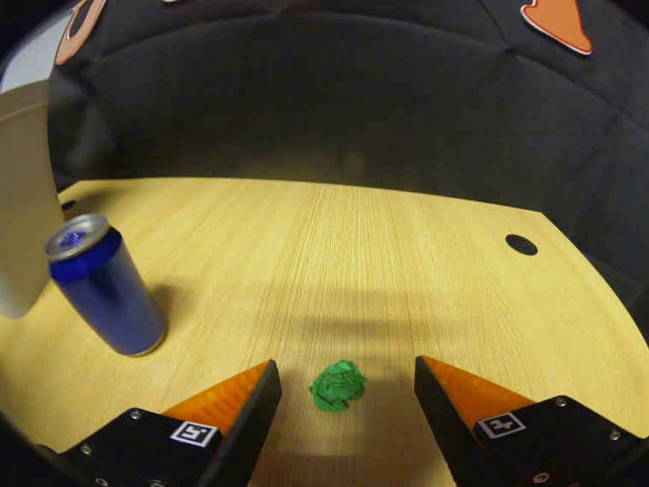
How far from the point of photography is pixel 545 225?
46.4 centimetres

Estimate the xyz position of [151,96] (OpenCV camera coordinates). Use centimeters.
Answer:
(-36.0, -34.2, 39.2)

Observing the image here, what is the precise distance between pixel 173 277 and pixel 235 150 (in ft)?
1.16

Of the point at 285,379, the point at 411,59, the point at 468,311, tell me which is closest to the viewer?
the point at 285,379

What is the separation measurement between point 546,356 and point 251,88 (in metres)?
0.63

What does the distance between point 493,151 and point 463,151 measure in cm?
6.9

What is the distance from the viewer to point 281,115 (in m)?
0.46

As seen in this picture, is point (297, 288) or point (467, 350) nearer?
point (467, 350)

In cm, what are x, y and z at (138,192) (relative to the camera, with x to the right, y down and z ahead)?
(-41.5, -13.0, 49.3)

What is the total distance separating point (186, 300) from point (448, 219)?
0.43 meters

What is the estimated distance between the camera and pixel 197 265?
30.6cm

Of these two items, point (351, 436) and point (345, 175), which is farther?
point (345, 175)

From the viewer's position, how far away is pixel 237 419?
0.08m

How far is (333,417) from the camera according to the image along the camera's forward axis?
161mm

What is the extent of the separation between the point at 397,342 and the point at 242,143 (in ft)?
1.62

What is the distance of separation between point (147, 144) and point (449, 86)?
62.5 cm

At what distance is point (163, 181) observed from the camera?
21.66 inches

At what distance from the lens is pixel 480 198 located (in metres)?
0.53

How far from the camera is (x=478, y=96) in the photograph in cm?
36.3

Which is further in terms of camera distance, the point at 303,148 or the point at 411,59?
the point at 303,148

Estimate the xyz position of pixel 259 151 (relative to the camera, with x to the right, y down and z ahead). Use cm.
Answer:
(-13.5, -21.3, 52.0)

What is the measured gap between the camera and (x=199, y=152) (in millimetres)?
516

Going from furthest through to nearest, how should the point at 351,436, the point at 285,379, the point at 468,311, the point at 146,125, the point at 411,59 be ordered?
the point at 146,125 > the point at 411,59 > the point at 468,311 > the point at 285,379 > the point at 351,436
